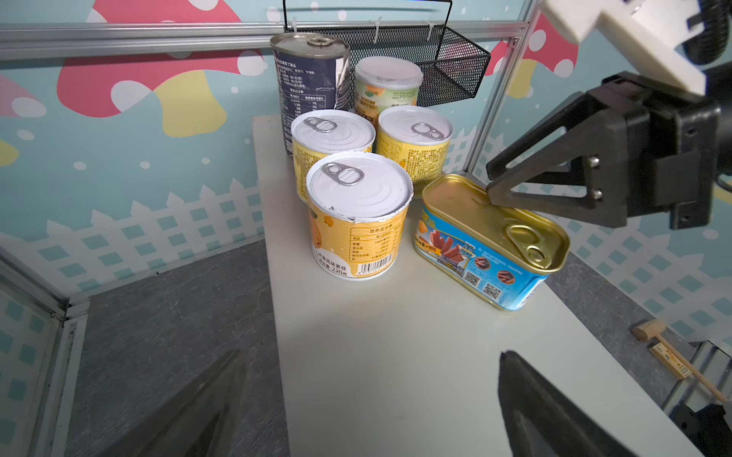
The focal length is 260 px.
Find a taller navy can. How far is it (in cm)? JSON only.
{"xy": [311, 56], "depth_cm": 22.2}
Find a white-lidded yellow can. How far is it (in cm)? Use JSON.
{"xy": [415, 130], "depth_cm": 24.6}
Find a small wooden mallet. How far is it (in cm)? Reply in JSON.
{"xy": [649, 330], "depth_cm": 56.5}
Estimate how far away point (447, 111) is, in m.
0.79
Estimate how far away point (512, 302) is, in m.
0.18
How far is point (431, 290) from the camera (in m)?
0.20
